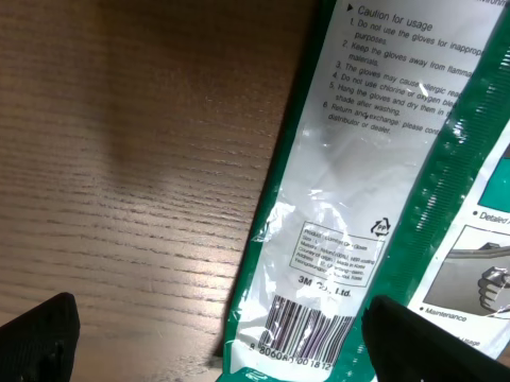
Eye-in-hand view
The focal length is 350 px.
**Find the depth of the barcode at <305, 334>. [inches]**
Close to 6.0 in.

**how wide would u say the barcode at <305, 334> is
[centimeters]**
Best guess: 3.5 cm.

